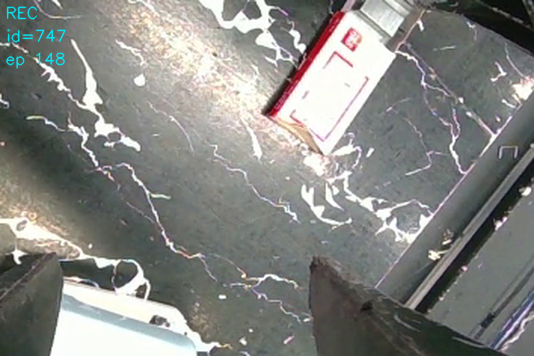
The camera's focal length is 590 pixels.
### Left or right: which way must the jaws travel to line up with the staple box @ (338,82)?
Right.

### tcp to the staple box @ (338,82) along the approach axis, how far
16.9 cm.

